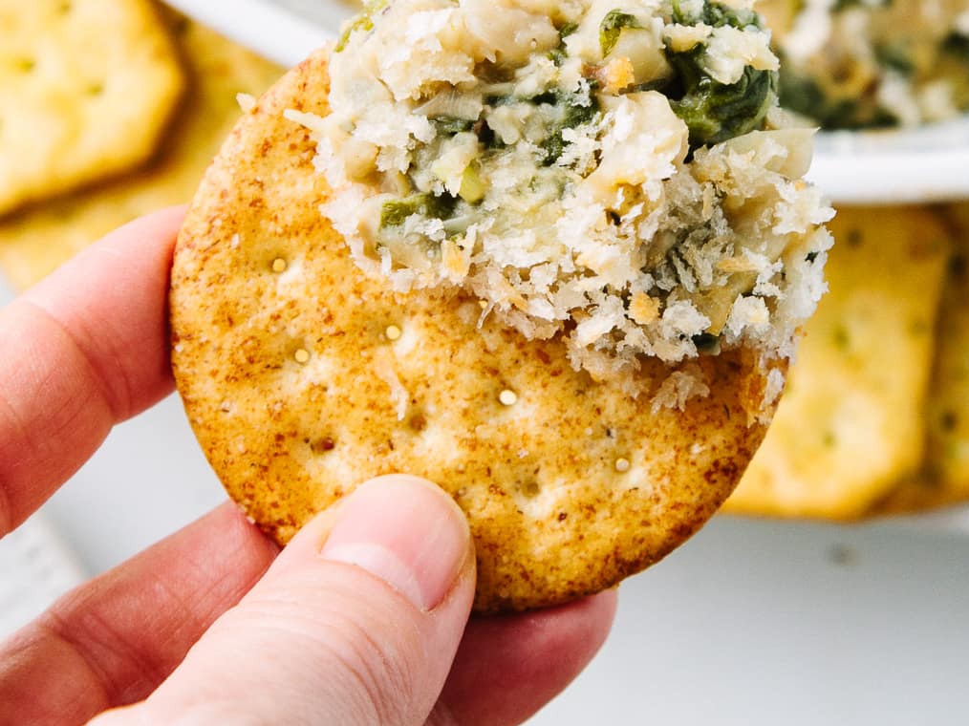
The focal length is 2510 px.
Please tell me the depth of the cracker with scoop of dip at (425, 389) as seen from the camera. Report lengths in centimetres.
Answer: 26.6 cm.
